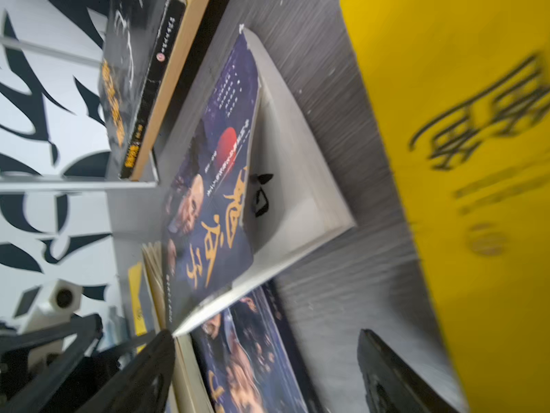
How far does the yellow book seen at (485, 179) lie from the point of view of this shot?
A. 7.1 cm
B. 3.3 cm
A
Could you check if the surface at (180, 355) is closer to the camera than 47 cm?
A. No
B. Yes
B
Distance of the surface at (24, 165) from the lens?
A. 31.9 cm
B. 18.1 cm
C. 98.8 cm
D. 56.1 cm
D
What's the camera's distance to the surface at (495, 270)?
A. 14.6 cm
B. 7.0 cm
B
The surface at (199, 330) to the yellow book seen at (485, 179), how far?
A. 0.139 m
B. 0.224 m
B
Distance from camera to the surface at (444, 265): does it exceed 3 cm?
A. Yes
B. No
A
